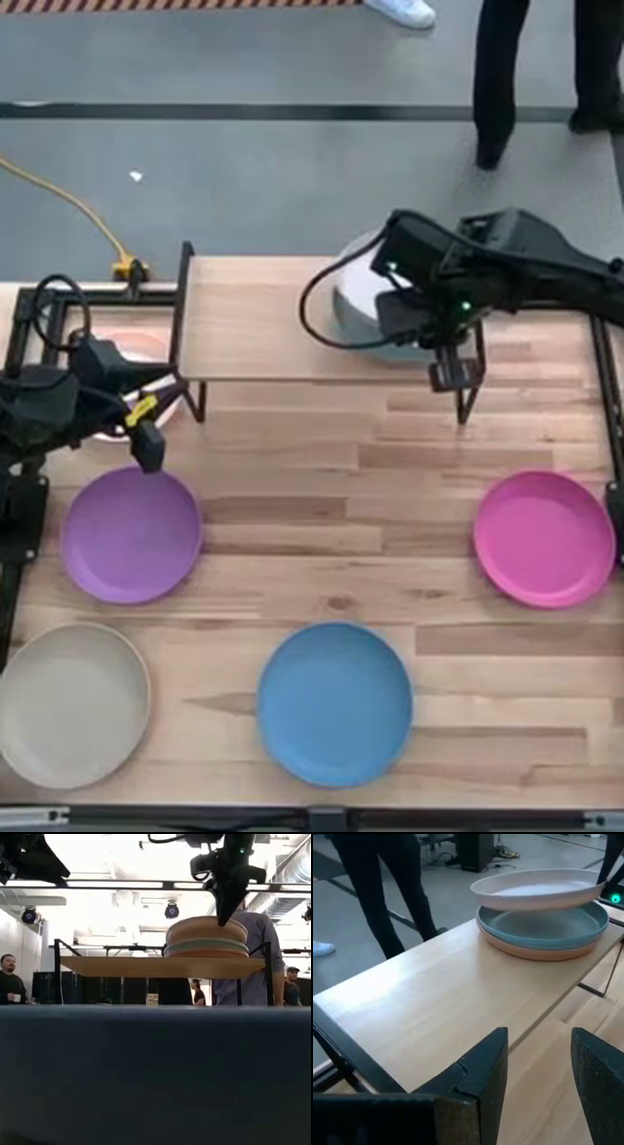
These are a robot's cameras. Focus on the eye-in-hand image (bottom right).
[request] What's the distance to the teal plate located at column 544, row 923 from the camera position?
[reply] 39.4 cm
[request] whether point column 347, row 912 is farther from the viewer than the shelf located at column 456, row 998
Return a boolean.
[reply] True
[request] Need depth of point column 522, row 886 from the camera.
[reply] 43.5 cm
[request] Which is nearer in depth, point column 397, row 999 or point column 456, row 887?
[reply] Point column 397, row 999
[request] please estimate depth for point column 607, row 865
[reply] 30.5 cm
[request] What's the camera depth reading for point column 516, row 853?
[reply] 407.7 cm
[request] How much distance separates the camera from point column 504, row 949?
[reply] 36.3 cm
